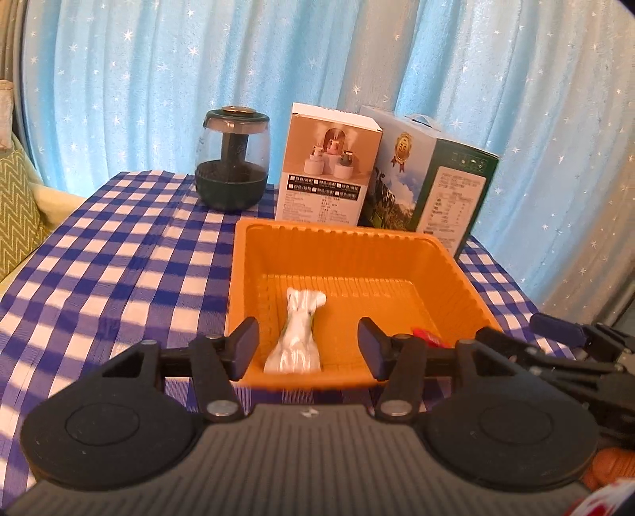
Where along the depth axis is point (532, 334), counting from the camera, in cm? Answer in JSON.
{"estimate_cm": 35.6}
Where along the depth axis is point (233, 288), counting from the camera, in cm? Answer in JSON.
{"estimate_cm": 24.7}
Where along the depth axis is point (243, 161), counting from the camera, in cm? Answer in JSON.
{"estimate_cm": 47.9}
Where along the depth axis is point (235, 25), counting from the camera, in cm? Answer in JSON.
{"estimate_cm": 54.2}
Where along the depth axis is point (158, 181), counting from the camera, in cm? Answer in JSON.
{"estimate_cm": 53.5}
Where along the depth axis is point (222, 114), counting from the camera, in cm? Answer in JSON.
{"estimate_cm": 41.7}
